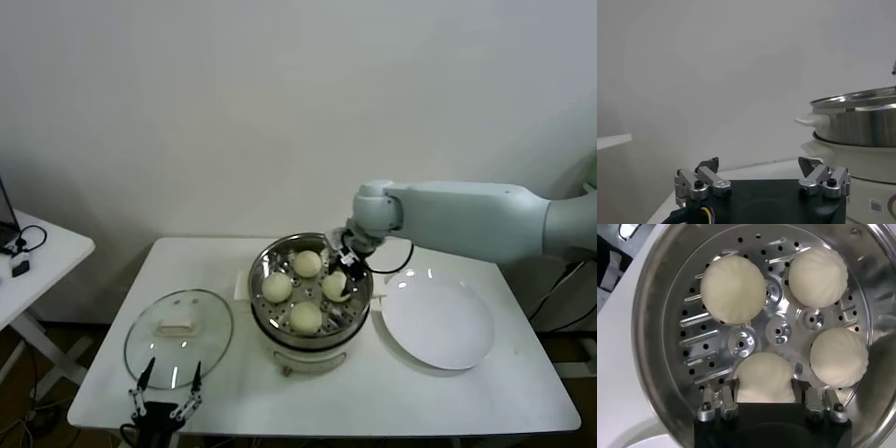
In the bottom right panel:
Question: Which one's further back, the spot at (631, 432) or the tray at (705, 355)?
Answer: The spot at (631, 432).

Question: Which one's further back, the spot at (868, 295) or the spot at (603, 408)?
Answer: The spot at (603, 408).

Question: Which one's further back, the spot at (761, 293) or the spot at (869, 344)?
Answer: The spot at (869, 344).

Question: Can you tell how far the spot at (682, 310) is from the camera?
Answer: 23.9 cm.

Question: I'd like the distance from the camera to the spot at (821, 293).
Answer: 22.9 cm.

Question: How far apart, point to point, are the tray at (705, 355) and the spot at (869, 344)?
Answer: 22.4 cm.

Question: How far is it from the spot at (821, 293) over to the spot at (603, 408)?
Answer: 40.4 cm.

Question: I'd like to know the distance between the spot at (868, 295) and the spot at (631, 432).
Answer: 45.1 cm.

